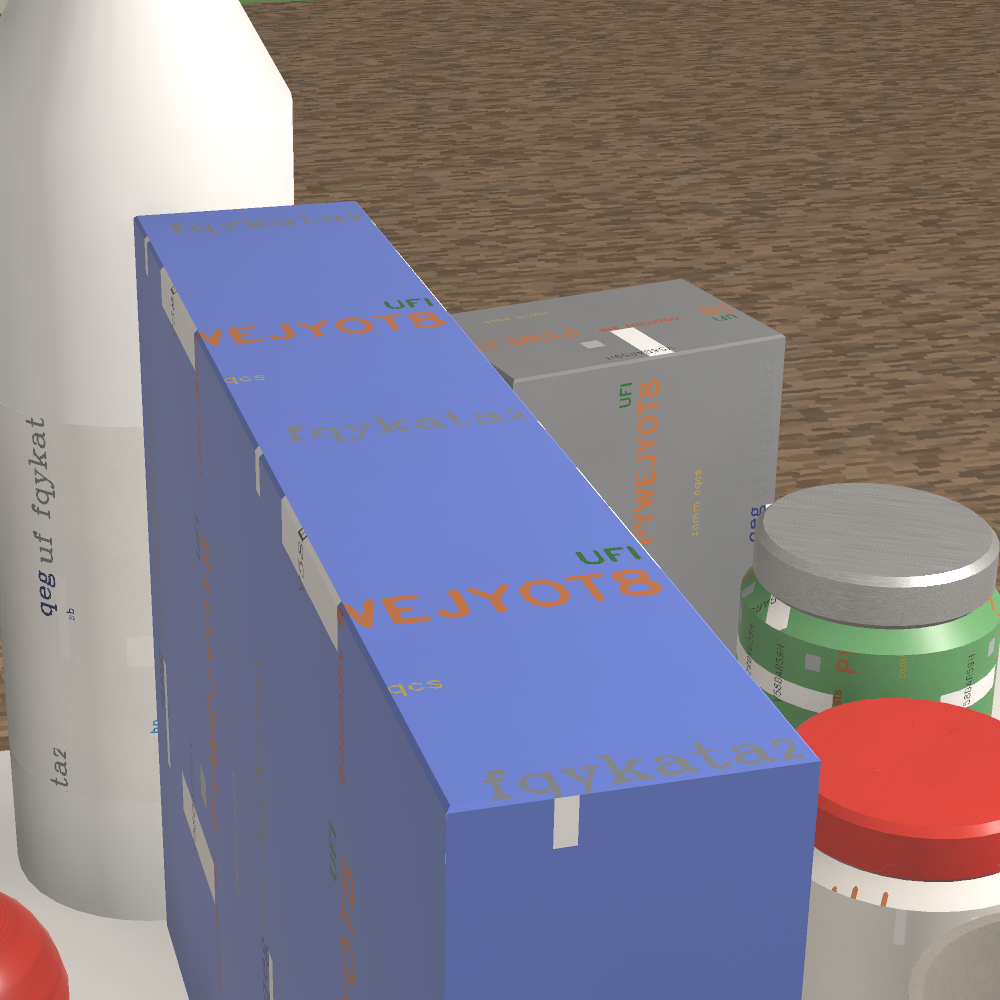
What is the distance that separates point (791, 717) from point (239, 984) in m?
0.165

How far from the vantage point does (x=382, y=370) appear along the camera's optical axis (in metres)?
0.501

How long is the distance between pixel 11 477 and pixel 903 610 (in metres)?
0.243

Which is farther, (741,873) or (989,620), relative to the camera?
(989,620)

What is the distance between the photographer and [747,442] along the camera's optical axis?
0.692 metres

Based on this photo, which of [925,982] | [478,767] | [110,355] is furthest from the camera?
[110,355]

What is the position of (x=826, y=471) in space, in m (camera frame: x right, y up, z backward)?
(0.379, 0.033, -2.745)

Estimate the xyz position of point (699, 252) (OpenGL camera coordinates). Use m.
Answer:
(0.295, 0.366, -3.499)

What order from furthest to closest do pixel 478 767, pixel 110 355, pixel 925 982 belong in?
1. pixel 110 355
2. pixel 925 982
3. pixel 478 767

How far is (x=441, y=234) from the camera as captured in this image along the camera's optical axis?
3559 millimetres

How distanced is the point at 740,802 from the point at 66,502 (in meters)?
0.327

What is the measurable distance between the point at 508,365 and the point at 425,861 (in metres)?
0.316

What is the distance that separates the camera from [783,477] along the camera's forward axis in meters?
2.727

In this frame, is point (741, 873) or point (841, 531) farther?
point (841, 531)

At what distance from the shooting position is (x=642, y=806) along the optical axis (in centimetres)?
34.8

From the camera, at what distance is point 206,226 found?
0.592 metres

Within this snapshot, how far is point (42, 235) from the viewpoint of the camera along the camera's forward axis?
60.9cm

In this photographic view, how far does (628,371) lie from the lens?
0.663 meters

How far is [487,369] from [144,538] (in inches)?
6.72

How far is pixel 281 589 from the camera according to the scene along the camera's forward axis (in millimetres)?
449

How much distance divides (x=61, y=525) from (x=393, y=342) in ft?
0.535

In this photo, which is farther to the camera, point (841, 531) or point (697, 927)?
point (841, 531)

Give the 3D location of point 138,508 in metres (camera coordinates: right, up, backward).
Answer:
(-0.097, -0.002, -0.636)
